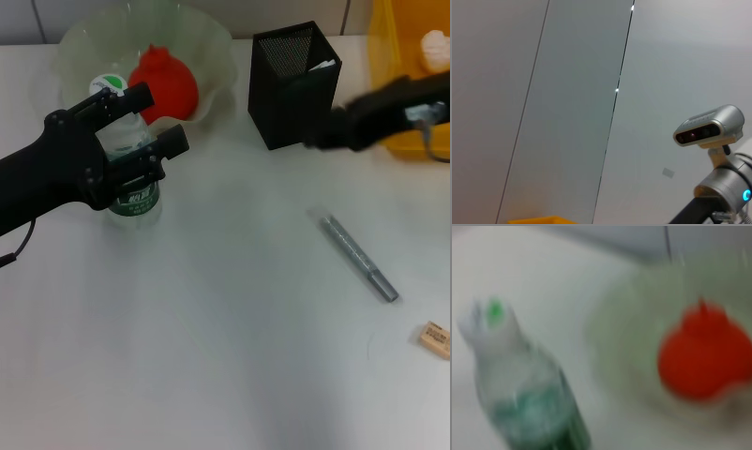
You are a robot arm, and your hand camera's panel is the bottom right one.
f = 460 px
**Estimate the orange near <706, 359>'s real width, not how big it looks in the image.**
~8.1 cm.

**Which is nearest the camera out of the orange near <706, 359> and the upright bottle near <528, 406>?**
The upright bottle.

